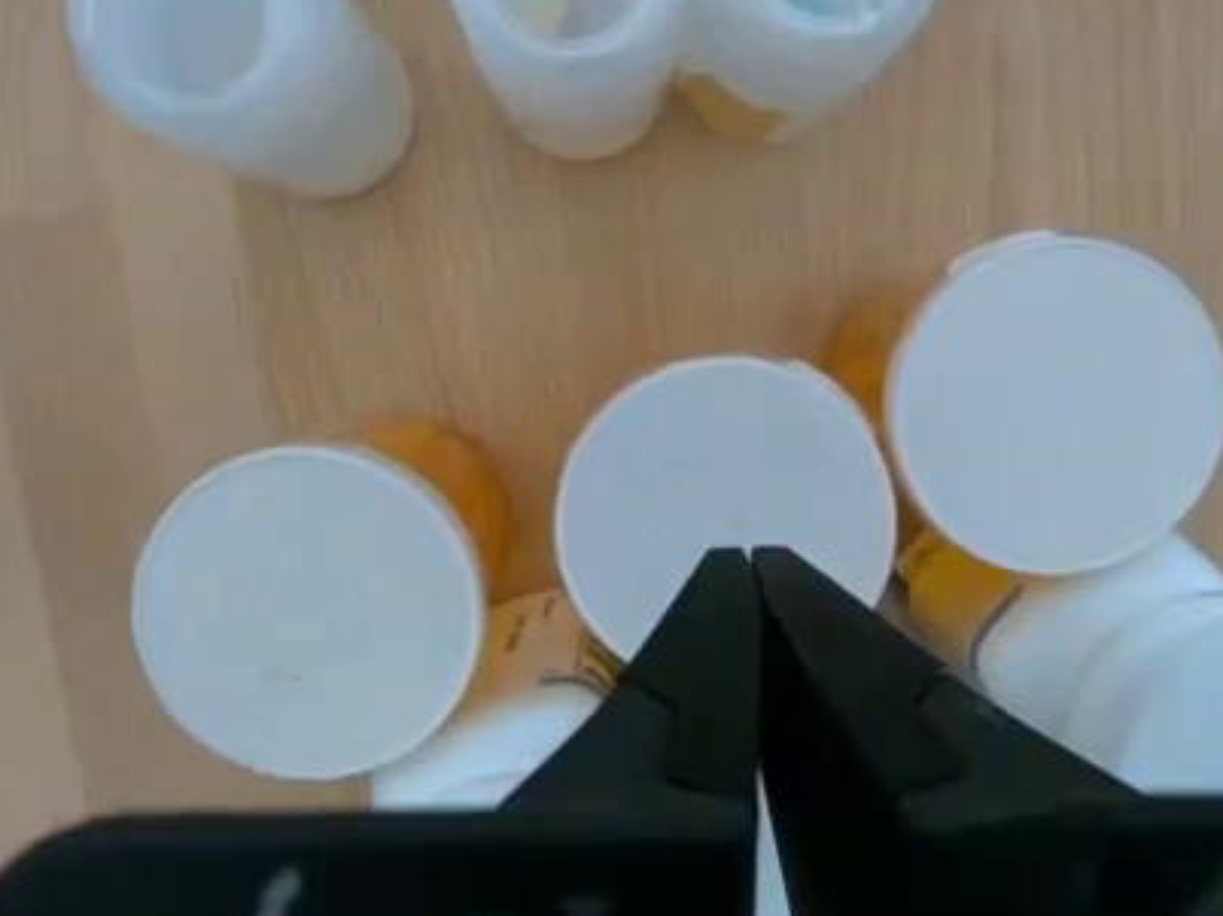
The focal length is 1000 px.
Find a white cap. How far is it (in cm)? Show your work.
Location: (311, 582)
Edges: (132, 613), (485, 613)
Apparent size = 485 - 132 = 353 px
Physical size ≈ 4.7 cm
Distance from the camera = focal length * physical size / apparent size = 1000 * 4.7 / 353 = 13.3 cm
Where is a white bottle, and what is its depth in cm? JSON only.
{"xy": [229, 50], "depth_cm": 12.9}
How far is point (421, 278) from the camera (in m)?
0.188
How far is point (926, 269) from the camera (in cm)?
19.0
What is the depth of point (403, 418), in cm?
18.9
